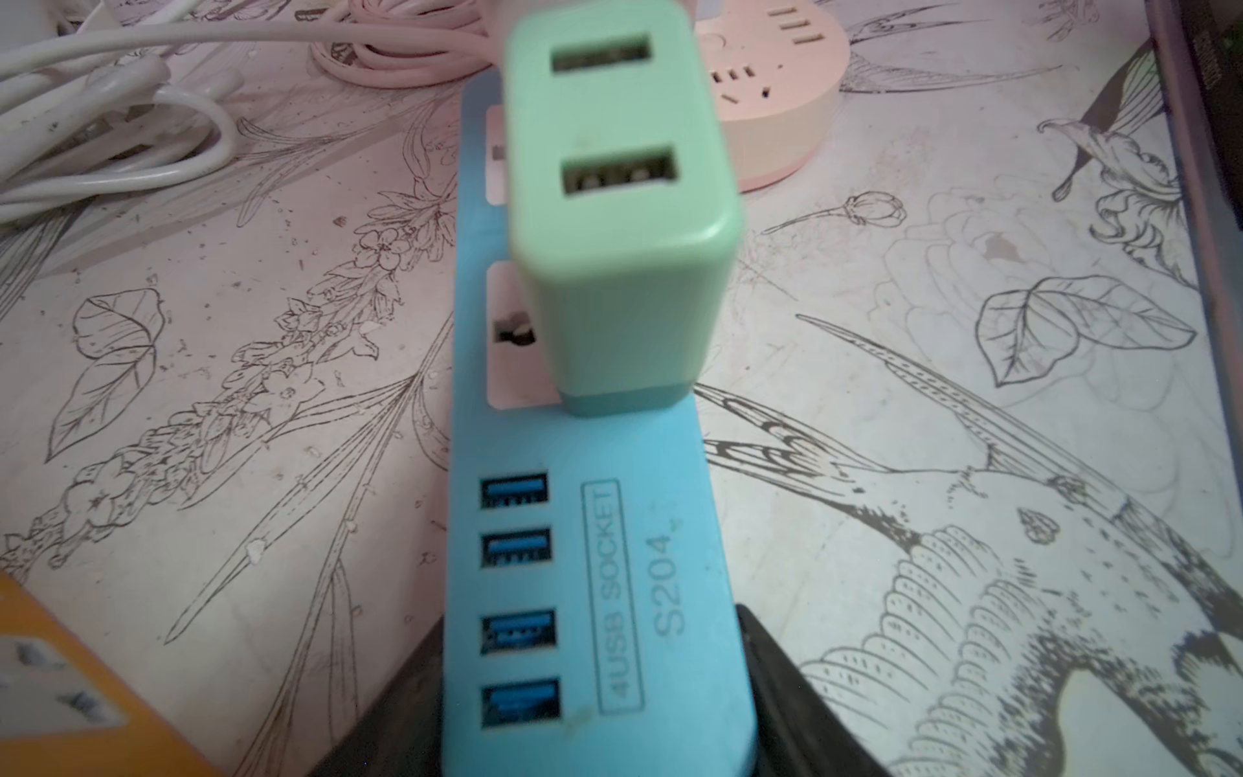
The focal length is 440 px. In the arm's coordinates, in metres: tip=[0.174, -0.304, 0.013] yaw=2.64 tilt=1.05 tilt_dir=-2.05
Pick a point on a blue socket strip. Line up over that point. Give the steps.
Blue socket strip: at (584, 539)
Spot straight below the gripper: (602, 626)
Error right in the image ≈ -0.001 m
Error up in the image ≈ 0.008 m
Image right, in the arm's axes = (cos(yaw), sin(yaw)) = (cos(2.64), sin(2.64)) = (-0.877, 0.481)
Image up, in the arm's axes = (-sin(yaw), cos(yaw)) = (-0.481, -0.877)
Move = error right × image right + error up × image up = -0.001 × (-0.877, 0.481) + 0.008 × (-0.481, -0.877) = (-0.003, -0.007) m
Target = tip + move = (0.174, -0.304) + (-0.003, -0.007) = (0.171, -0.311) m
Distance to move = √((-0.003)² + (-0.007)²) = 0.008 m
Lined up before moving (within 0.02 m)? 0.008 < 0.02, so yes
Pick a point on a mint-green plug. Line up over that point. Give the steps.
Mint-green plug: at (618, 222)
Spot straight below the gripper: (602, 626)
Error right in the image ≈ 0.005 m
Error up in the image ≈ 0.029 m
Image right, in the arm's axes = (cos(yaw), sin(yaw)) = (cos(2.64), sin(2.64)) = (-0.877, 0.481)
Image up, in the arm's axes = (-sin(yaw), cos(yaw)) = (-0.481, -0.877)
Move = error right × image right + error up × image up = 0.005 × (-0.877, 0.481) + 0.029 × (-0.481, -0.877) = (-0.018, -0.023) m
Target = tip + move = (0.174, -0.304) + (-0.018, -0.023) = (0.156, -0.327) m
Distance to move = √((-0.018)² + (-0.023)²) = 0.029 m
Lined up before moving (within 0.02 m)? 0.029 ≥ 0.02, so no
